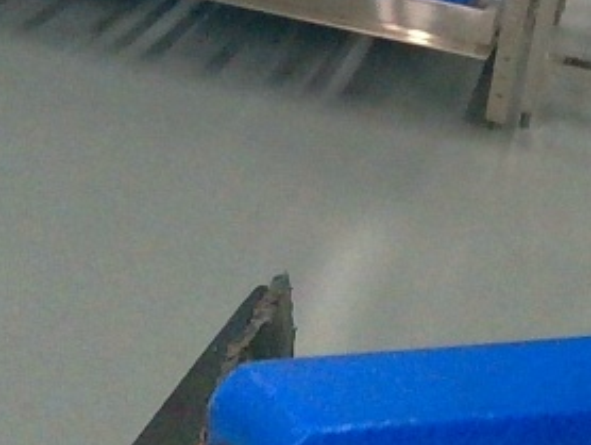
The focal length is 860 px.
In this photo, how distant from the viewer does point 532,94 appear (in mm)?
1929

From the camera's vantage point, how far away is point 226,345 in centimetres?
9.7

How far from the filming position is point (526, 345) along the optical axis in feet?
0.222

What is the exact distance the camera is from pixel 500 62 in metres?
1.855

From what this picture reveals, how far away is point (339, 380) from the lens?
0.065 m

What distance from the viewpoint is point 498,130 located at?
1.976 m

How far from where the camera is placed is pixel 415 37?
5.709 ft
